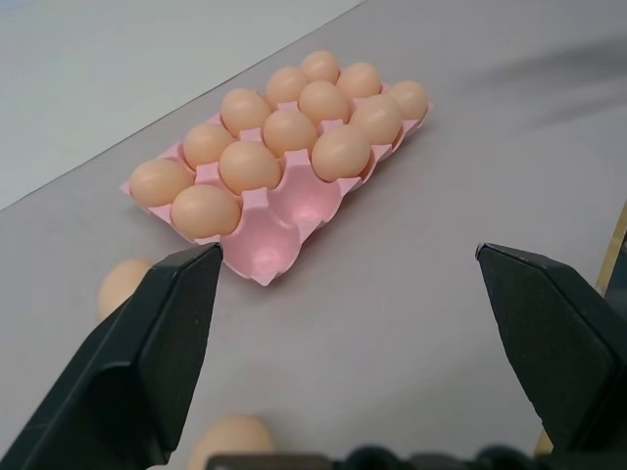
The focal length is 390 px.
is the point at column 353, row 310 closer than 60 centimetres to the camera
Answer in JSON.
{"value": true}
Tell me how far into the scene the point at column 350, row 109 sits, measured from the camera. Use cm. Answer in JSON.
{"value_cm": 31.1}
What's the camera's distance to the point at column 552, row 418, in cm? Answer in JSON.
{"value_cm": 7.3}
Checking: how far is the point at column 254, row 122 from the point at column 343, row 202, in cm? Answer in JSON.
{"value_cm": 9.1}
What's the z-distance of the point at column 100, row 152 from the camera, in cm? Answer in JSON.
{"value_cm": 32.6}
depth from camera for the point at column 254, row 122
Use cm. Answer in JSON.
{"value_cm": 29.3}
